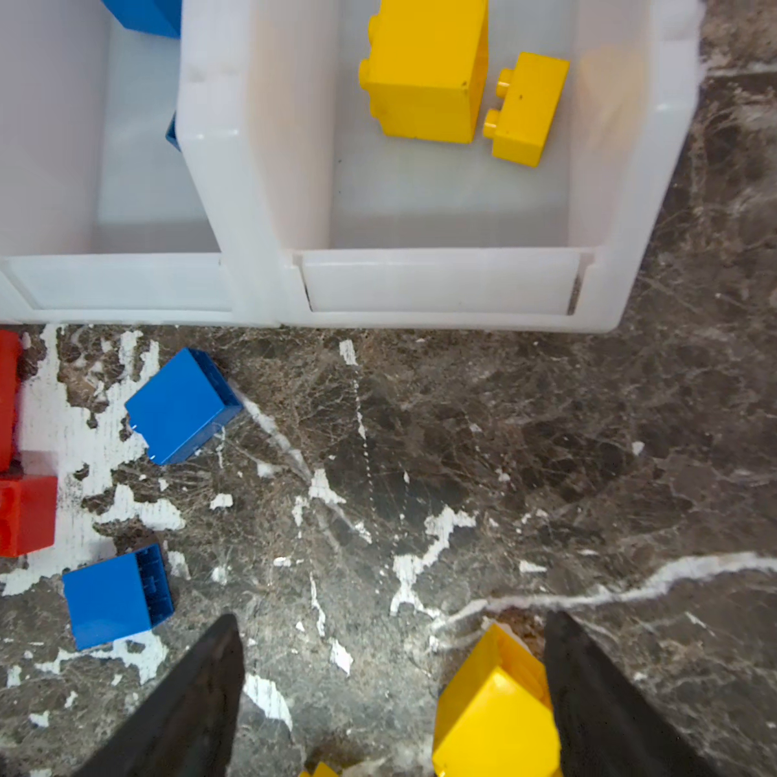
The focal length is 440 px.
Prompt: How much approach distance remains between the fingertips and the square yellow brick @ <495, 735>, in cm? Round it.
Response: About 2 centimeters

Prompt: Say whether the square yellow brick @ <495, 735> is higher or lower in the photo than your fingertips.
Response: Lower

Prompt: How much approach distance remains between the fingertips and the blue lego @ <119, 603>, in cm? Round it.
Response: About 7 centimeters

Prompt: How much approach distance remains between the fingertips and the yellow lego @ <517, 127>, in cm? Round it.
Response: About 13 centimeters

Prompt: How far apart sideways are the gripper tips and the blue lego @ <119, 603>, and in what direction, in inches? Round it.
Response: Left: 5 inches

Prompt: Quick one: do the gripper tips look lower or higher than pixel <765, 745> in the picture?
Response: Higher

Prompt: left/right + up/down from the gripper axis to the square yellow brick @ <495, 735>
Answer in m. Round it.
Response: Right: 0.04 meters, down: 0.07 meters

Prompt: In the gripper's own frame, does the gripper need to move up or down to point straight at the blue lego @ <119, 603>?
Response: Down

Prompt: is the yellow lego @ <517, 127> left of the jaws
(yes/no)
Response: No

